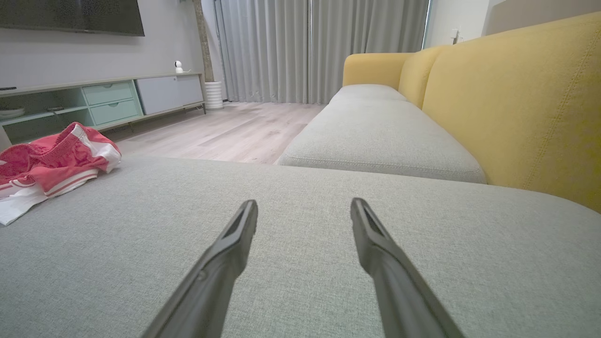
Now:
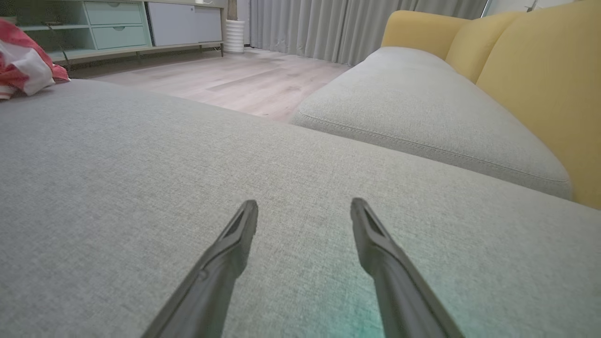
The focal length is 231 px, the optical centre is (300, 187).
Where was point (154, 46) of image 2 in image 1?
[145, 115]
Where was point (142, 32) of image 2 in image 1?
[133, 105]
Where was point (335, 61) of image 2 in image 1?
[306, 102]
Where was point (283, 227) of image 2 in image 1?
[294, 213]
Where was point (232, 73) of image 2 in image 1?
[218, 128]
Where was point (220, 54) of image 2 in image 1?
[203, 112]
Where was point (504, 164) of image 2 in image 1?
[430, 167]
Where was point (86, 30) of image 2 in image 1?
[85, 110]
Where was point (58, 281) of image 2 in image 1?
[208, 244]
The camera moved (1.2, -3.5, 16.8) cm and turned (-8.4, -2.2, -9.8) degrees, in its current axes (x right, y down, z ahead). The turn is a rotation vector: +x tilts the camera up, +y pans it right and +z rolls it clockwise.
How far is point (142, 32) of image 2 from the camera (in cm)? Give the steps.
Same point in image 1: (133, 105)
Lens distortion: too large to triangulate
Depth by eye: about 177.8 cm
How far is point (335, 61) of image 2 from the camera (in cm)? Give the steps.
Same point in image 1: (306, 102)
Lens distortion: small
With the camera's turn undone = (306, 102) rotated by (8.4, 2.2, 9.8) degrees = (334, 64)
Parallax in y = 64 - 61 = 3 px, too small to triangulate
Depth by eye: about 330.1 cm
